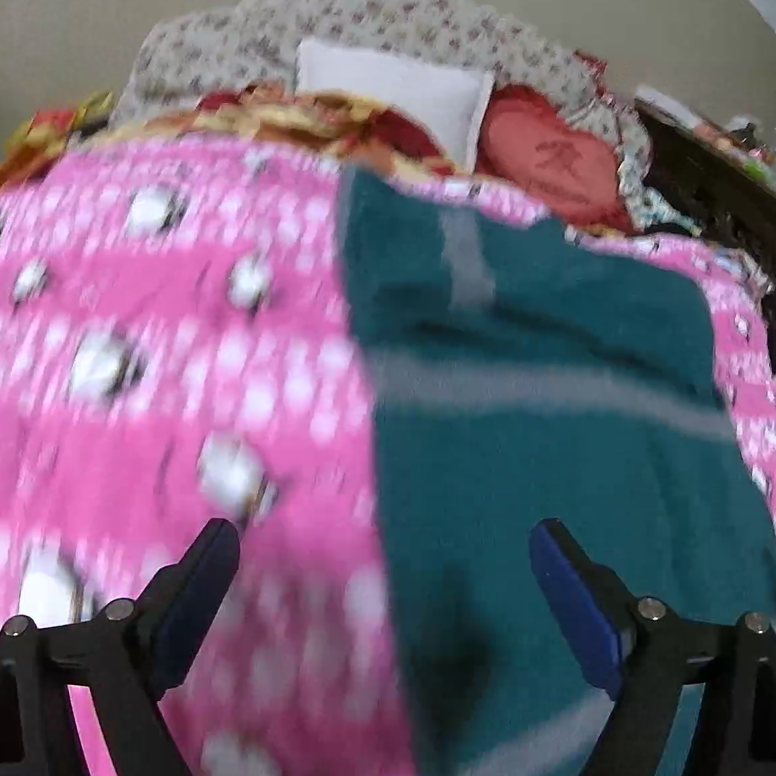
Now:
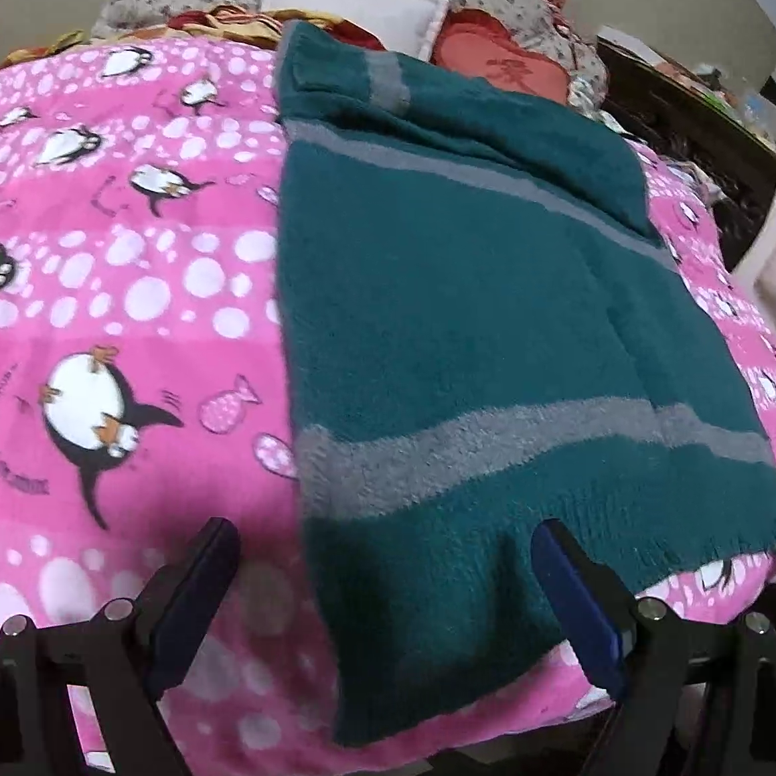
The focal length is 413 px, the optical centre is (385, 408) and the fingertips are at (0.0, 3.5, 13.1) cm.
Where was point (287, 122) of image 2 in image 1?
[366, 353]
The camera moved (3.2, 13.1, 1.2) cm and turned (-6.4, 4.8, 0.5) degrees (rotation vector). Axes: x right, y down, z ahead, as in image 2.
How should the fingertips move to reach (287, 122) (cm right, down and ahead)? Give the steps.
Same point in image 1: (366, 353)
Lens distortion: too large to triangulate
Estimated depth ≈ 21.5 cm
Right of the camera ≈ -6.4 cm
Down from the camera ≈ -18.5 cm
Offset = (right, down, depth) − fingertips = (-6.4, -18.5, 21.5) − (0.0, 3.5, 13.1) = (-6.4, -22.0, 8.4) cm
If I closed now, would that point be between the fingertips? no
